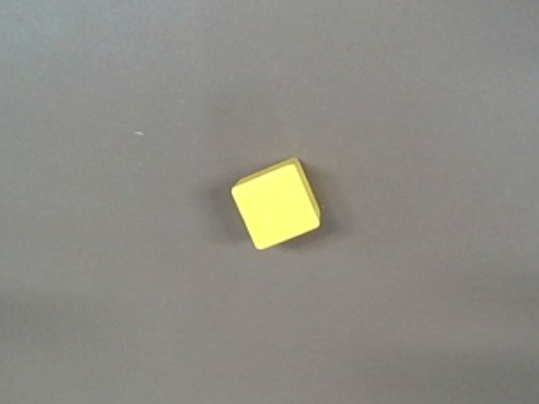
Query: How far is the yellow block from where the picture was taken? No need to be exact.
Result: 19 inches.
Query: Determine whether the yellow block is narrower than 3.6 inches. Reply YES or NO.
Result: YES.
